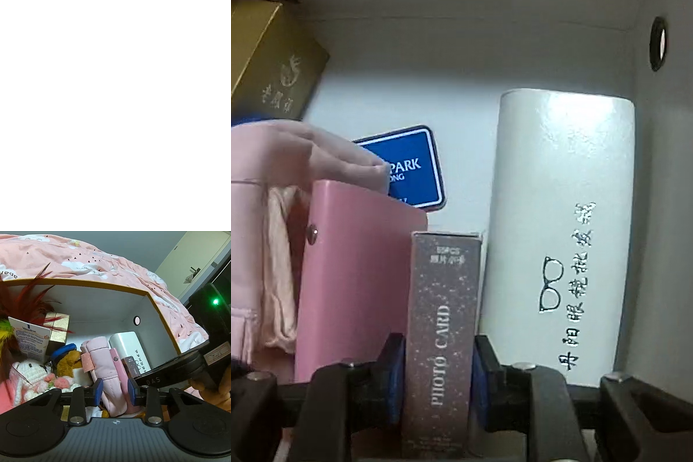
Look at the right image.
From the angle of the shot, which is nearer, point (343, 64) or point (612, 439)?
point (612, 439)

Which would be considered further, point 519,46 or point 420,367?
point 519,46

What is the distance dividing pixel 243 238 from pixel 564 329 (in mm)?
120

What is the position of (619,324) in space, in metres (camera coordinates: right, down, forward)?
(0.063, 0.036, 0.164)

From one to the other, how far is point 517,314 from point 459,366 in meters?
0.057

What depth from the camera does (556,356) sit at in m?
0.165

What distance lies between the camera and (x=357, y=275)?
5.19 inches

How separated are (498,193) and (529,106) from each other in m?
0.038

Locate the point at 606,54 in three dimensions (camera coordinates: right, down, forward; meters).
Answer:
(0.070, -0.085, 0.192)

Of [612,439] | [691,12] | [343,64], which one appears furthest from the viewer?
[343,64]

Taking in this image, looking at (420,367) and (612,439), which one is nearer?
(612,439)

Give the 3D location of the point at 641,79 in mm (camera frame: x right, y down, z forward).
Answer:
(82, -69, 179)

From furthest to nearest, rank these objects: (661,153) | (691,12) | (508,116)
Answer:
(508,116)
(661,153)
(691,12)

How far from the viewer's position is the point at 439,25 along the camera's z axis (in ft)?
0.685

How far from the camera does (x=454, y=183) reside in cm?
19.9

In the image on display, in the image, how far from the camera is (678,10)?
0.413ft

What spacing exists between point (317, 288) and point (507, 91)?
5.05 inches

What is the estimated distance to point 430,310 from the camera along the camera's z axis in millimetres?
115

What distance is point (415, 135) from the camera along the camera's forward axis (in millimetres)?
201

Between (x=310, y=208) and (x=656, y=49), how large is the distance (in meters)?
0.147

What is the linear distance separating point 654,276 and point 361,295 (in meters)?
0.102

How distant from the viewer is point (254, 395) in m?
0.075

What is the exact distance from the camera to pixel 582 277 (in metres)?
0.164
